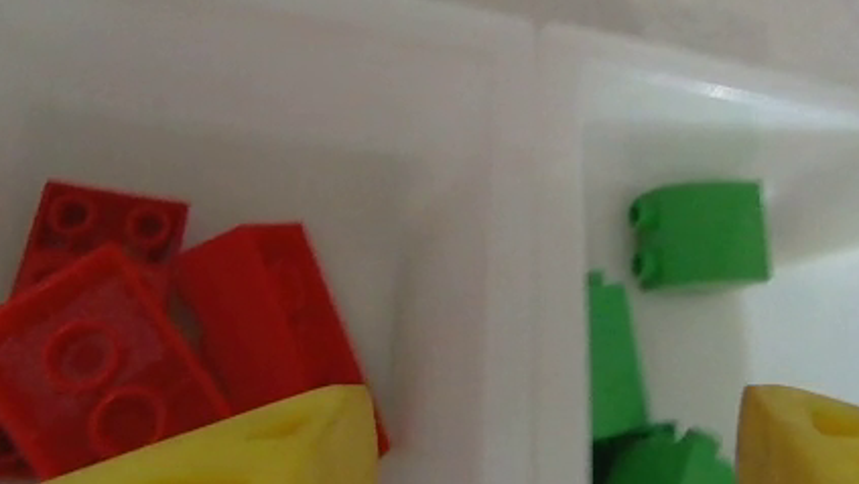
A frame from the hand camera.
Considering only the image's vertical axis, the way the block located at 697,232 lies from the red lego located at 80,365 is up.
depth from camera, the red lego located at 80,365 vs the block located at 697,232: closer
To come in line with the gripper, the block located at 697,232 has to travel across the image to the left.
